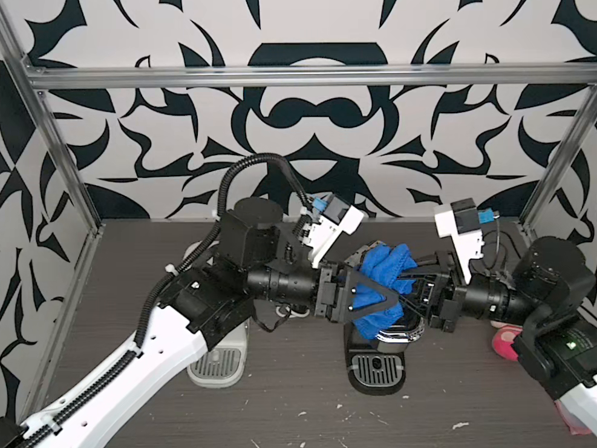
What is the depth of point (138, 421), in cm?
47.1
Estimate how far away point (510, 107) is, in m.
1.018
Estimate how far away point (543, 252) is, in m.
0.482
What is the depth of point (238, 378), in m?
0.929
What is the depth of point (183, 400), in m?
0.918
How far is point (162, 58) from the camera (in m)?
0.926
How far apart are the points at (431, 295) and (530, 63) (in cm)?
68.8
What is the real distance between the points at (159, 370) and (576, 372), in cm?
42.6
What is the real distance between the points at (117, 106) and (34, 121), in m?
0.180
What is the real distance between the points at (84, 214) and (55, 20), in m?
0.480
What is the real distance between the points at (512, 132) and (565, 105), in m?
0.117
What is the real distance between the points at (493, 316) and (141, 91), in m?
0.832
